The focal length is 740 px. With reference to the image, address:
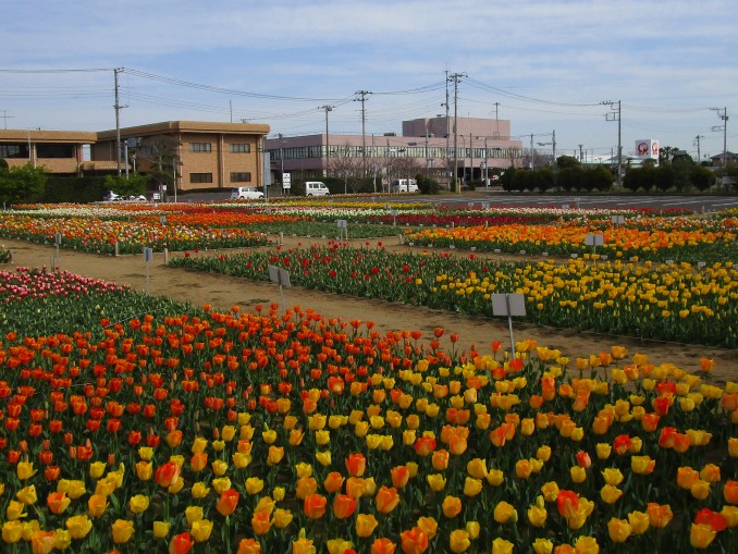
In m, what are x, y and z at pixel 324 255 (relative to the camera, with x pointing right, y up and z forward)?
(-0.91, 0.45, 15.22)

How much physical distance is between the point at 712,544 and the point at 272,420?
278 centimetres

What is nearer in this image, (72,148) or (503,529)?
(503,529)

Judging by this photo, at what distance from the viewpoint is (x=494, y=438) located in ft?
13.1

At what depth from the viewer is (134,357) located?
21.0ft

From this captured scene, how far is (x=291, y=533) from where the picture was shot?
3502 mm

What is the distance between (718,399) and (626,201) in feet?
145

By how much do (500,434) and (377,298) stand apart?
23.6 ft

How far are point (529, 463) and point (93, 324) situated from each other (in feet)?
19.7

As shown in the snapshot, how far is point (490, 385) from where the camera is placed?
5.56 meters

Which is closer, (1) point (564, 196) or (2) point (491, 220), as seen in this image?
(2) point (491, 220)

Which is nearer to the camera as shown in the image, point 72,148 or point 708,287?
point 708,287

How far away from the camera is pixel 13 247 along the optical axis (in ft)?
67.3

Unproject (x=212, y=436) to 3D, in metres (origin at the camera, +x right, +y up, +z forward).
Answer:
(-1.00, -1.02, 4.82)

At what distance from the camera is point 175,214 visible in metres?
28.8

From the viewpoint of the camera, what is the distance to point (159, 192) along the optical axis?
58.5 m

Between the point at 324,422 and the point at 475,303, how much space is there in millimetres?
5577

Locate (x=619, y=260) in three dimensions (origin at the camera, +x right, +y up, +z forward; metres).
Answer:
(4.97, 0.33, 14.76)

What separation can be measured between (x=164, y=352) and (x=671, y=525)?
4.59 m

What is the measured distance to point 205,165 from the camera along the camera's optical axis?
71.0 m

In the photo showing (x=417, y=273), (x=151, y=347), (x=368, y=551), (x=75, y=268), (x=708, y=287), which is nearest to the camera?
(x=368, y=551)

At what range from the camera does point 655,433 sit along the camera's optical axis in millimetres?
4625

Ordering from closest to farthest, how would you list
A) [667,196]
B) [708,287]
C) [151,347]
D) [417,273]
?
[151,347] → [708,287] → [417,273] → [667,196]
